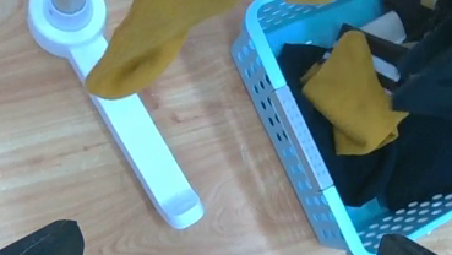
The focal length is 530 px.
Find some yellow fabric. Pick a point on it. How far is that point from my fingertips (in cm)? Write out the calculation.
Where the fingertips would meet: pixel (223, 237), depth ≈ 14.9 cm
Yellow fabric: pixel (344, 92), depth ≈ 42.6 cm
Ahead = object depth - fingertip depth = 42.6 - 14.9 = 27.7 cm
Right of the fingertips ≈ 9.6 cm
Down from the fingertips ≈ -8.2 cm
Total distance = √(ahead² + right² + down²) = √(27.7² + 9.6² + (-8.2)²) = 30.4 cm
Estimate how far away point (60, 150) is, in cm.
40.9
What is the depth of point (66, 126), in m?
0.412
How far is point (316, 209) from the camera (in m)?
0.428
